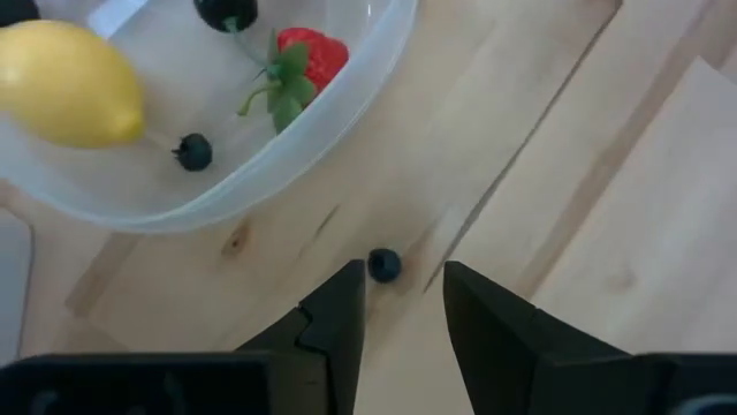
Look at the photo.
between the red strawberry at (314, 61) and point (221, 152) which is further from camera
Reply in plain English. Of the red strawberry at (314, 61) and point (221, 152), the camera is farther from point (221, 152).
between point (38, 232) and point (565, 19) which is further from camera
Reply in plain English. Of point (38, 232) and point (565, 19), the camera is farther from point (565, 19).
Need depth of point (691, 241) from the camera. Reply in plain English. The distance from the camera to point (691, 241) is 21.4 cm.
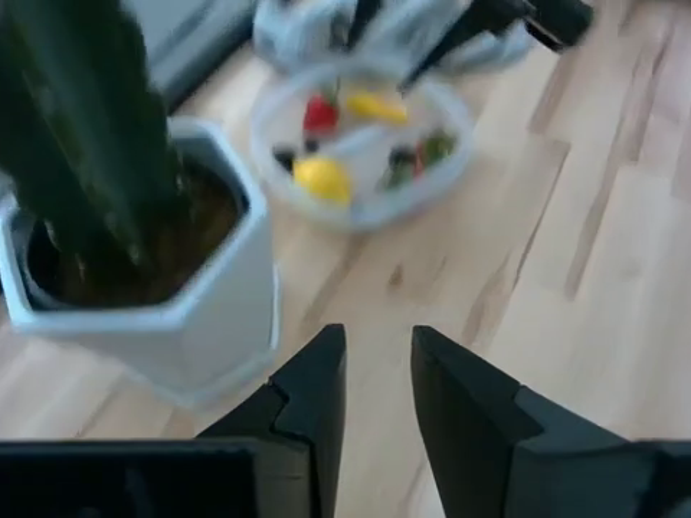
between point (670, 107) and the produce at (321, 179) which is further from camera
Reply in plain English. Of point (670, 107) and the produce at (321, 179), the camera is farther from point (670, 107).
between point (66, 292) and point (87, 363) which is further from camera
Reply in plain English. Of point (66, 292) and point (87, 363), the camera is farther from point (87, 363).
Need depth of point (621, 53) from the camera. Reply in plain English. The distance from the camera to point (621, 53) is 54.1 cm.
